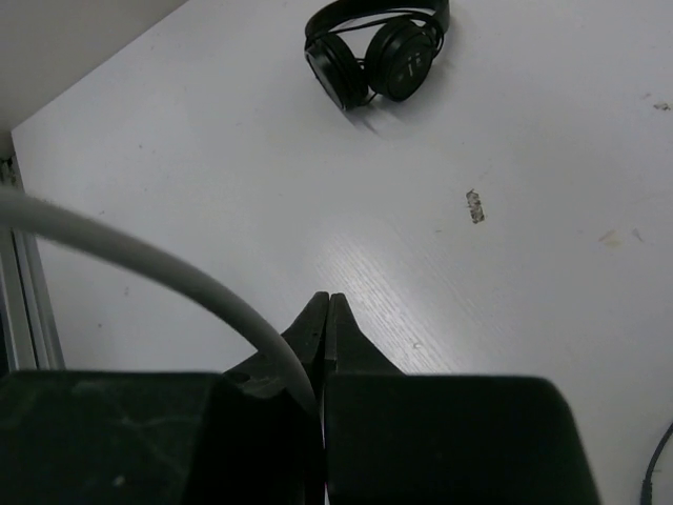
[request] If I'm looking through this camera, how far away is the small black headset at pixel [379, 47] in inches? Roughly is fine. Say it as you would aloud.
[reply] Fourteen inches.
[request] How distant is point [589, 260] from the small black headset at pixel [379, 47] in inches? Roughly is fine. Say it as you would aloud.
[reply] Ten inches.
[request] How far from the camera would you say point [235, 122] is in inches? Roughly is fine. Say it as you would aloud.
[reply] Eighteen inches.
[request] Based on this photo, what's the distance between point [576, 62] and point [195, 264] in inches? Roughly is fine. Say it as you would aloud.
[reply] Sixteen inches.
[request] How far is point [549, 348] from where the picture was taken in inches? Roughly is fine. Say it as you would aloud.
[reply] Eleven inches.
